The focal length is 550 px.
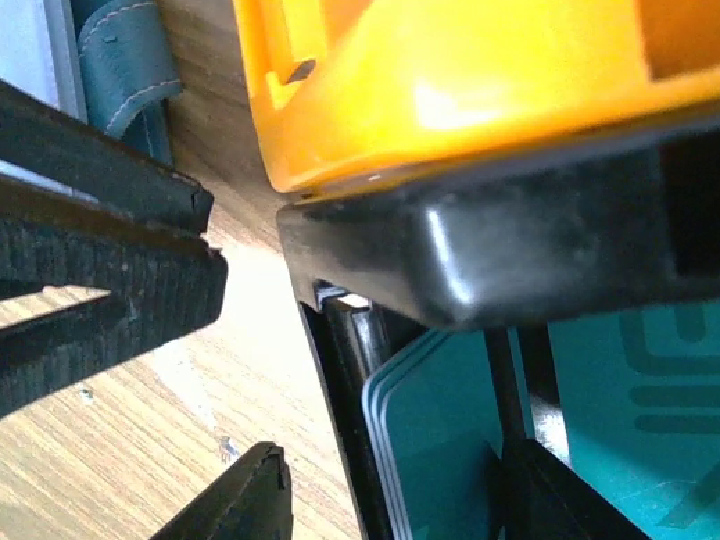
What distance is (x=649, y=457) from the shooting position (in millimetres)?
105

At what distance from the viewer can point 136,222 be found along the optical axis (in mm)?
84

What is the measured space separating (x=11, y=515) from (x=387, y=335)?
197mm

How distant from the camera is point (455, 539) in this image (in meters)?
0.080

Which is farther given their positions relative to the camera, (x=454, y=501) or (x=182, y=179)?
(x=182, y=179)

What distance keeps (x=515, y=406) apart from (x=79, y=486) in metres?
0.153

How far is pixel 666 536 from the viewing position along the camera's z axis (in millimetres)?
107

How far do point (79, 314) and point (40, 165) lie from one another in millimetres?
27

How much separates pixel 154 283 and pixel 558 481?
0.066m

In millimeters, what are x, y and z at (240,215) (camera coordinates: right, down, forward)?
(-28, -13, 133)

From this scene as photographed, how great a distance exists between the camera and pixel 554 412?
0.109 meters

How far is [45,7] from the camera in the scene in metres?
0.121

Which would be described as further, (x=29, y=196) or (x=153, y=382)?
(x=153, y=382)

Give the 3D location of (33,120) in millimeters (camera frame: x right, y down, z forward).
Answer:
(-52, -24, 91)

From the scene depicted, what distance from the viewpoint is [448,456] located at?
3.17 inches

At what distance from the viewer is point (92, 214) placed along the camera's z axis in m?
0.079

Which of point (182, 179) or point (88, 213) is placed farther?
point (182, 179)

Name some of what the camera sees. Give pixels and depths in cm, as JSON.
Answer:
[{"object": "green-teal block", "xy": [669, 407], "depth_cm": 10.2}]
